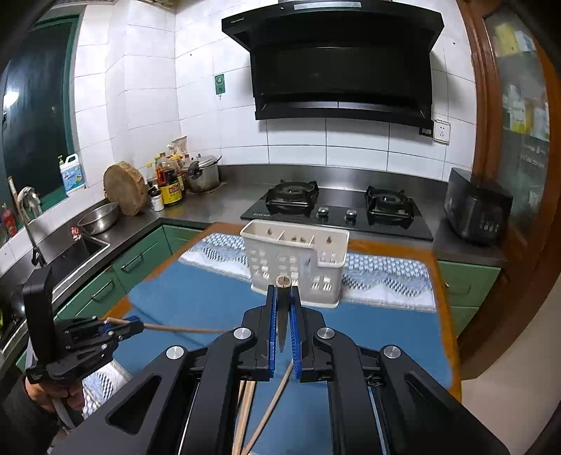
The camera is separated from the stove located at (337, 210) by 86.3 cm.
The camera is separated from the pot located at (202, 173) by 110.1 cm.
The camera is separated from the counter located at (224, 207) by 96.7 cm.
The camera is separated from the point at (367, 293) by 42.3 cm.
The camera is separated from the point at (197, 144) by 126.8 cm.
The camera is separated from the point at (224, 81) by 99.2 cm.
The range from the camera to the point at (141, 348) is 32.7 cm.
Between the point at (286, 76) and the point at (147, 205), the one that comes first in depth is the point at (286, 76).
